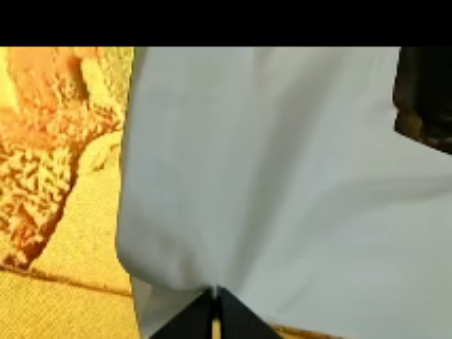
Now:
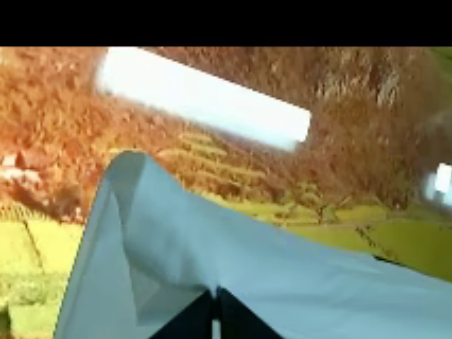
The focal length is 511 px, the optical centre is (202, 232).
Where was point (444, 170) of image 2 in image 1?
out of view
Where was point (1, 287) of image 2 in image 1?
out of view
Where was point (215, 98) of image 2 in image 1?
out of view
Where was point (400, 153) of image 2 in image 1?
out of view
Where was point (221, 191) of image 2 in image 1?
out of view
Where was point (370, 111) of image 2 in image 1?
out of view
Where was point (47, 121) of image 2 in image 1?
out of view
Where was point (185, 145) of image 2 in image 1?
out of view
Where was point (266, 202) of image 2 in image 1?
out of view
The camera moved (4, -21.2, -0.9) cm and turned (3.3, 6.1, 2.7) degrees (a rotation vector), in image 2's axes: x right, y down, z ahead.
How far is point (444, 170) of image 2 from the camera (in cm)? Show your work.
Same point in image 1: out of view, so can't triangulate
Depth by eye ≈ 40.9 cm
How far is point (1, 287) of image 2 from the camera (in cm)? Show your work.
Same point in image 1: out of view, so can't triangulate
Depth by eye ≈ 28.3 cm
